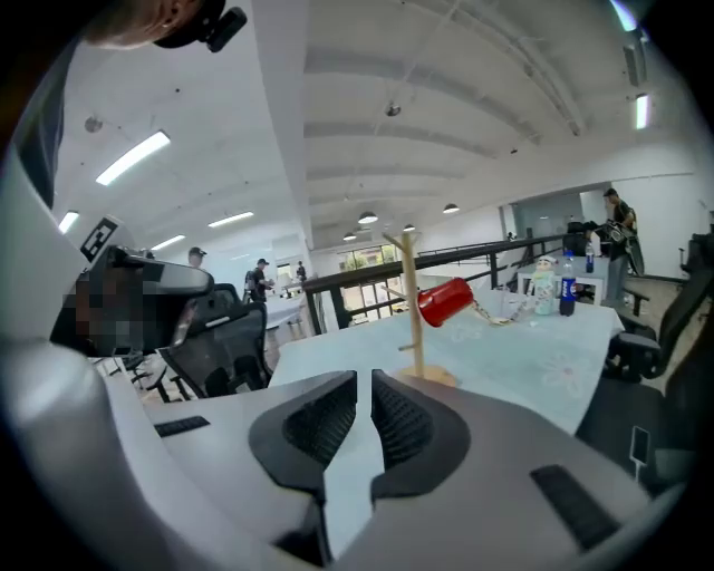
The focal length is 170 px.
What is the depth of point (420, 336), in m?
0.318
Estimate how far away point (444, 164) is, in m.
4.218
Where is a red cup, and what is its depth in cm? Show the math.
Location: (444, 300)
Edge pixels: (420, 312), (471, 292)
Size in the image = √((471 − 420)² + (312 − 292)²) = 55 px
True size ≈ 8.9 cm
Distance = focal length × true size / size in the image = 170 × 8.9 / 55 = 27.5 cm
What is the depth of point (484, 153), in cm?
347.4
